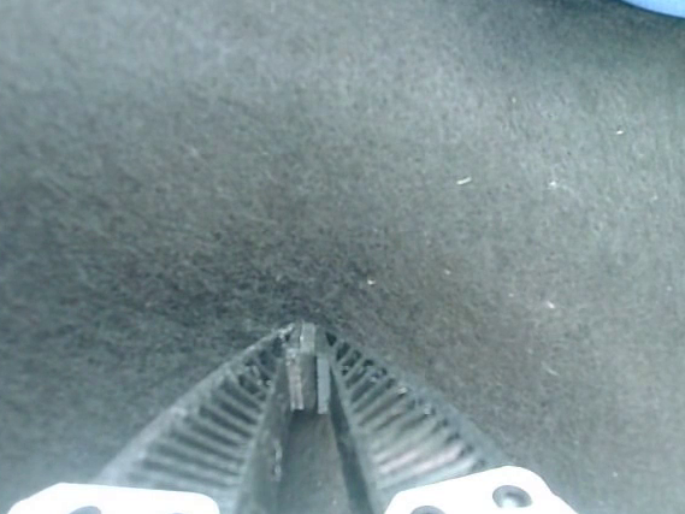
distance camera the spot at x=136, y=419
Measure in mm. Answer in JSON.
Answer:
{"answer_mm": 121}
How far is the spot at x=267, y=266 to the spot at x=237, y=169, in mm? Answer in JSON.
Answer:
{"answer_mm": 25}
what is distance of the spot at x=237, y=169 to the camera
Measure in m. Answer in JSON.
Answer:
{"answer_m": 0.132}
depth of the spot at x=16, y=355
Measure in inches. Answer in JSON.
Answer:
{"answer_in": 4.6}
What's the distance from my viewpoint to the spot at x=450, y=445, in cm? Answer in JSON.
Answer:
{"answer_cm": 9.4}
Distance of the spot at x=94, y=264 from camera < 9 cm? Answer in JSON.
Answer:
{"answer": false}
